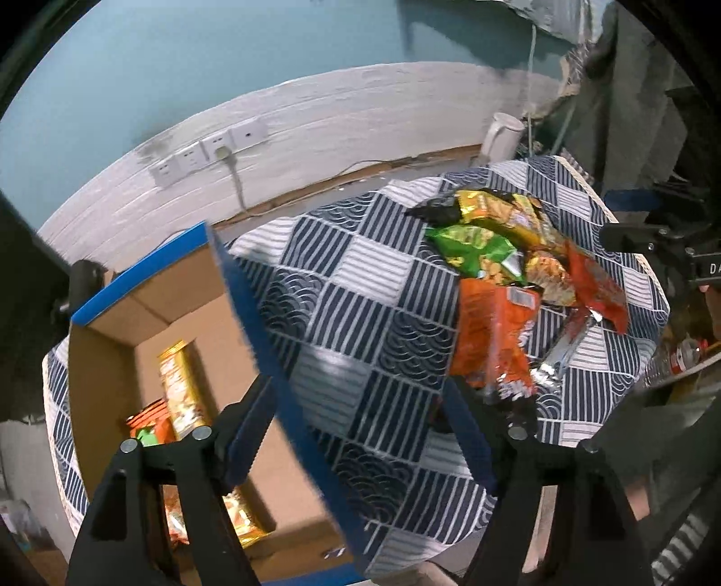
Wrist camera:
Estimate how far from the lens point (270,186) is.
1: 379 mm
2: 801 mm
=> 2
Which one is closer to the lens, point (460,290) or point (281,245), in this image?
1: point (460,290)
2: point (281,245)
=> 1
Quick check: how far is point (138,282) from point (460,290)?
1: 1164 mm
2: 345 mm
3: 634 mm
4: 188 mm
=> 2
How far back from the lens is point (129,386)?
1: 161 mm
2: 257 mm
3: 63 mm
4: 101 mm
=> 2
